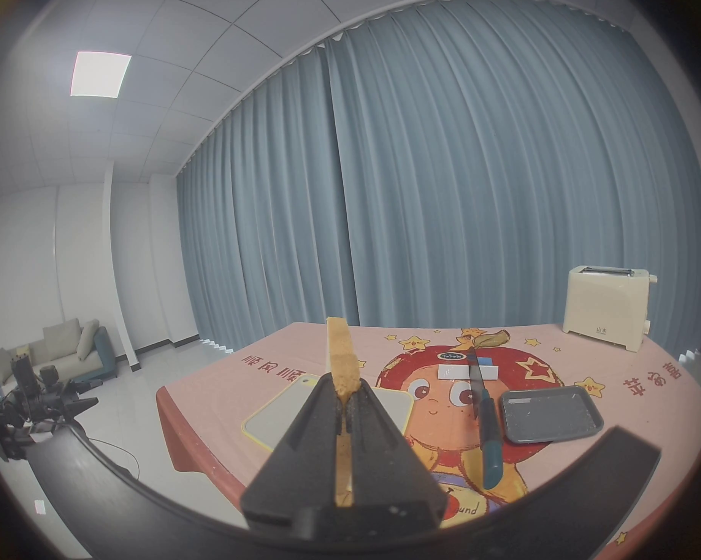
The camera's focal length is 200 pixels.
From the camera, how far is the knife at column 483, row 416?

18.0 centimetres, roughly.

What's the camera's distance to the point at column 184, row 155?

205.7 centimetres or so.

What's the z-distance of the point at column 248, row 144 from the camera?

Somewhere near 148.9 centimetres.

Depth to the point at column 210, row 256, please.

Approximately 207.6 centimetres.

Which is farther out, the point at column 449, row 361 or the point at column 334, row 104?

The point at column 334, row 104 is more distant.

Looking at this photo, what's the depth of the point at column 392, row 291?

It's roughly 112.0 centimetres from the lens.

